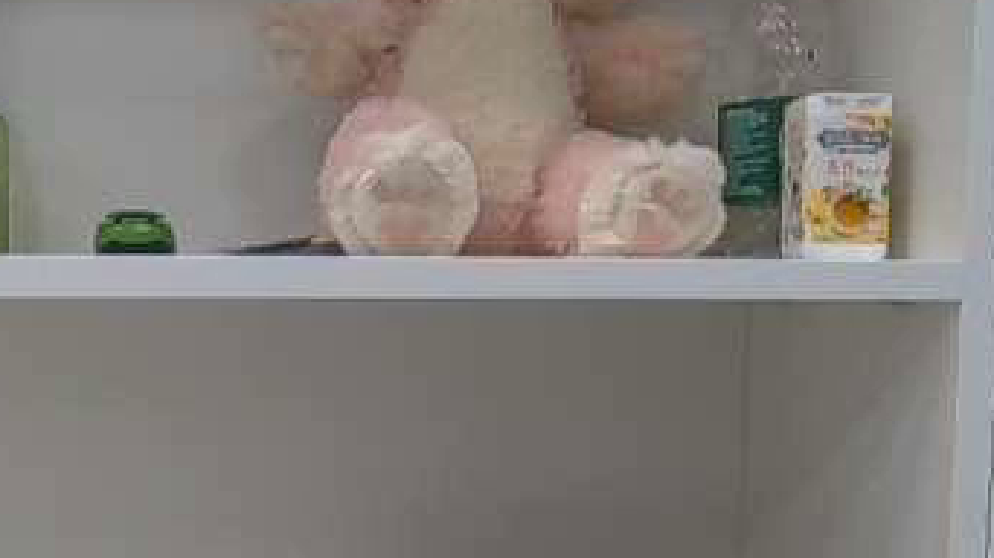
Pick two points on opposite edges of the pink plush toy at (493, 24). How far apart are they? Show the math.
Actual span ≈ 22.5 cm
Edge pixels: (265, 24), (675, 24)
Apparent span = 675 - 265 = 410 px
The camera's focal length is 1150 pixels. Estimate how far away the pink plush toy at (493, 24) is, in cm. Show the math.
Distance from the camera = focal length · actual span / apparent span = 1150 · 22.5 / 410 = 63.1 cm
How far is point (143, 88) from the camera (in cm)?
70.3
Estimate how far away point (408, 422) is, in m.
0.735
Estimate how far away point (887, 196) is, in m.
0.544
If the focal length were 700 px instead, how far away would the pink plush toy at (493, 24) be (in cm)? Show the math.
Distance from the camera = focal length · actual span / apparent span = 700 · 22.5 / 410 = 38.4 cm
